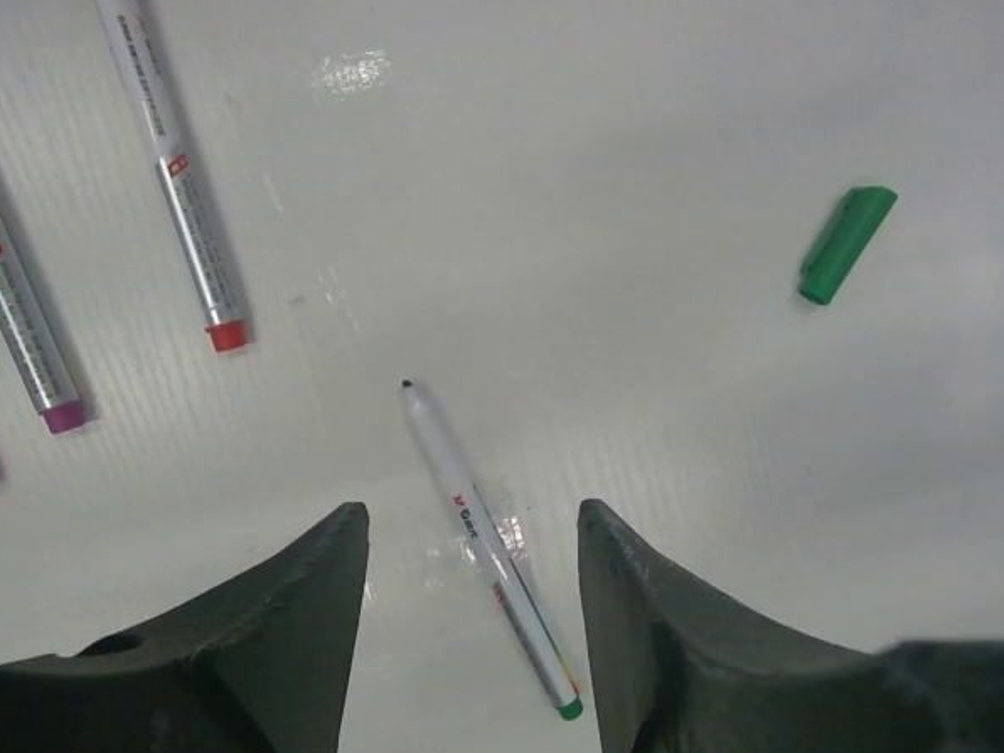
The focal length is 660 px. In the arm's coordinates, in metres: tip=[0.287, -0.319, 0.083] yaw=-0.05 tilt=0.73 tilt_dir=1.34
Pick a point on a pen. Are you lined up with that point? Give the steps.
Pen: at (442, 452)
Spot straight below the gripper: (450, 460)
Offset right in the picture ≈ -0.003 m
Offset up in the picture ≈ 0.003 m
Picture right, in the arm's axes = (cos(yaw), sin(yaw)) = (cos(-0.05), sin(-0.05)) = (0.999, -0.050)
Picture up, in the arm's axes = (-sin(yaw), cos(yaw)) = (0.050, 0.999)
Move = offset right · picture right + offset up · picture up = -0.003 · (0.999, -0.050) + 0.003 · (0.050, 0.999) = (-0.003, 0.003) m
Target = tip + move = (0.287, -0.319) + (-0.003, 0.003) = (0.284, -0.316) m
Length of the move = √((-0.003)² + 0.003²) = 0.004 m
Lined up (within 0.02 m)? 0.004 < 0.02, so yes
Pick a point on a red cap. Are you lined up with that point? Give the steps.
Red cap: at (228, 337)
Spot straight below the gripper: (450, 460)
Offset right in the picture ≈ -0.064 m
Offset up in the picture ≈ 0.039 m
Picture right, in the arm's axes = (cos(yaw), sin(yaw)) = (cos(-0.05), sin(-0.05)) = (0.999, -0.050)
Picture up, in the arm's axes = (-sin(yaw), cos(yaw)) = (0.050, 0.999)
Move = offset right · picture right + offset up · picture up = -0.064 · (0.999, -0.050) + 0.039 · (0.050, 0.999) = (-0.062, 0.042) m
Target = tip + move = (0.287, -0.319) + (-0.062, 0.042) = (0.225, -0.277) m
Length of the move = √((-0.062)² + 0.042²) = 0.075 m
Lined up (within 0.02 m)? 0.075 ≥ 0.02, so no
